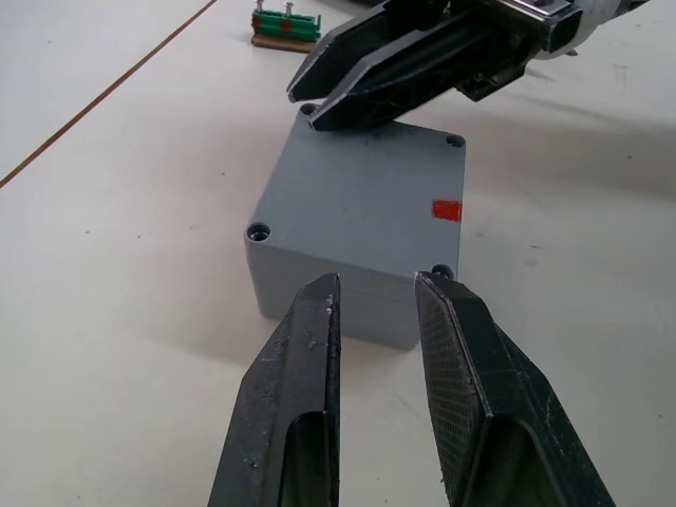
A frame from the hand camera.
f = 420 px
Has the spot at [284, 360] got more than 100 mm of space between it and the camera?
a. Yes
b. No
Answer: b
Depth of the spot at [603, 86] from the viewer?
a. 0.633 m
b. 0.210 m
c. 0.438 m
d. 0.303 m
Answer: d
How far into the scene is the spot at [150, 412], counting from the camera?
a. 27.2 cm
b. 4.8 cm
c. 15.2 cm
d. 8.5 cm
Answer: c
